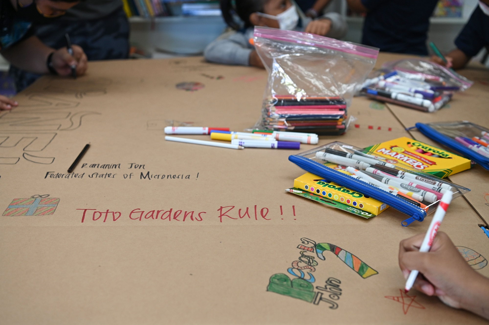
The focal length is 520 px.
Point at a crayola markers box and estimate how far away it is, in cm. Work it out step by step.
Position in the image: (421, 156)
Opposite edges: (365, 148), (470, 168)
Apparent size = sqrt((470 - 365)^2 + (168 - 148)^2) = 107 px
Physical size ≈ 18.2 cm
Distance from the camera = focal length * physical size / apparent size = 520 * 18.2 / 107 = 88.4 cm
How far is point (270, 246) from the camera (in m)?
0.70
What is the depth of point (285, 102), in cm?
101.8
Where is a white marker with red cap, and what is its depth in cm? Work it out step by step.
Position in the image: (430, 234)
Opposite edges: (406, 292), (449, 191)
Apparent size = sqrt((449 - 406)^2 + (292 - 191)^2) = 110 px
Physical size ≈ 13.1 cm
Distance from the camera = focal length * physical size / apparent size = 520 * 13.1 / 110 = 61.9 cm
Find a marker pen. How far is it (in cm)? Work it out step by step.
Position in the image: (359, 157)
Opposite edges: (324, 149), (395, 166)
Apparent size = sqrt((395 - 324)^2 + (166 - 149)^2) = 73 px
Physical size ≈ 11.9 cm
Distance from the camera = focal length * physical size / apparent size = 520 * 11.9 / 73 = 84.8 cm
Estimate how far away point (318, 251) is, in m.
0.69
